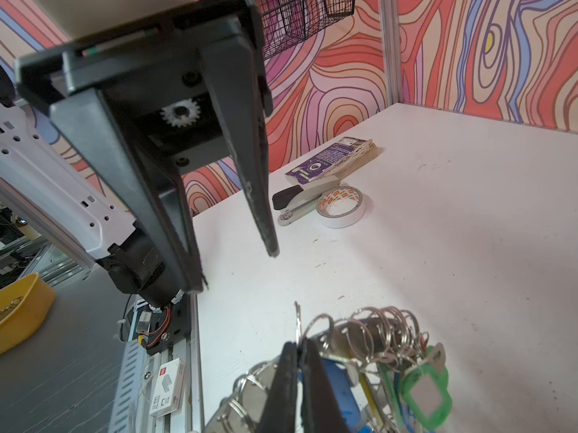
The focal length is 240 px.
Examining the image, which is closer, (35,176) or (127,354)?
(35,176)

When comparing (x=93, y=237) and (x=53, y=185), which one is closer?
(x=53, y=185)

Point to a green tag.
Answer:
(426, 390)

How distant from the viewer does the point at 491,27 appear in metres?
0.484

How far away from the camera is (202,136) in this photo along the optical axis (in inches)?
5.39

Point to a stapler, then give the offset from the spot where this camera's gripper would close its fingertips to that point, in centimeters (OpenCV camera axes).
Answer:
(300, 198), offset (2.2, -8.3, 39.4)

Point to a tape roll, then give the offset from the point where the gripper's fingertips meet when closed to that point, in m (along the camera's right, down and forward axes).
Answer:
(341,206), offset (0.099, -0.068, 0.368)

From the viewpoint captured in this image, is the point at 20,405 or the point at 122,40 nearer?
the point at 122,40

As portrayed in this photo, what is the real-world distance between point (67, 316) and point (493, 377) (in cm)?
74.4

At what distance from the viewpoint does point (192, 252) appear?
0.108m

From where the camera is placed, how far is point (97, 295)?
556 mm

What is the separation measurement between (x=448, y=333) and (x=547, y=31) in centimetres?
53.1

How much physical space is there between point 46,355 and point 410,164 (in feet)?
2.605

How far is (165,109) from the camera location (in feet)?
0.393

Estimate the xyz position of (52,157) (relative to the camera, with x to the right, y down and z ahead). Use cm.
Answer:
(-29.8, -7.0, 31.5)

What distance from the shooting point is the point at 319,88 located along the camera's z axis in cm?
70.1

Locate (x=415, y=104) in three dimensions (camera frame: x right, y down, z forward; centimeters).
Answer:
(39.2, -32.5, 73.9)

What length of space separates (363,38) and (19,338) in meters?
1.054

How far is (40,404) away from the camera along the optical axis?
38.9 cm

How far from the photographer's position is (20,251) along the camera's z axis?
87.3 cm
